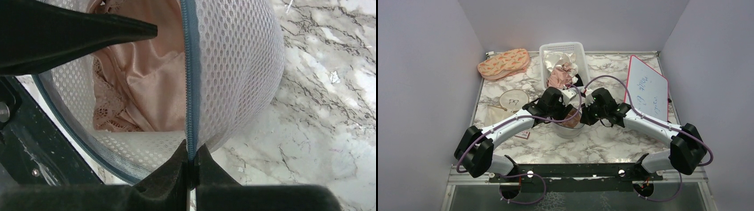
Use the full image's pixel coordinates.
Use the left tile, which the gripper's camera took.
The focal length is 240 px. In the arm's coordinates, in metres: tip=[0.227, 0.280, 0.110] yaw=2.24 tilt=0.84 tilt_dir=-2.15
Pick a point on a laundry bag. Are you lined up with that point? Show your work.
Laundry bag: at (232, 65)
Where the gripper would land if lowered straight down: (227, 125)
Error right in the picture ≈ 0.029 m
Error up in the picture ≈ 0.046 m
Picture right, in the arm's axes = (cos(yaw), sin(yaw)) = (cos(2.24), sin(2.24)) = (-0.620, 0.784)
Picture up, in the arm's axes = (-sin(yaw), cos(yaw)) = (-0.784, -0.620)
Move = error right * picture right + error up * picture up = 0.029 * (-0.620, 0.784) + 0.046 * (-0.784, -0.620) = (-0.054, -0.006) m
Target = tip + move = (0.227, 0.280) + (-0.054, -0.006) = (0.173, 0.274) m
Distance to move = sqrt((-0.054)^2 + (-0.006)^2) = 0.054 m
Lined up (within 0.02 m)? 0.054 >= 0.02, so no
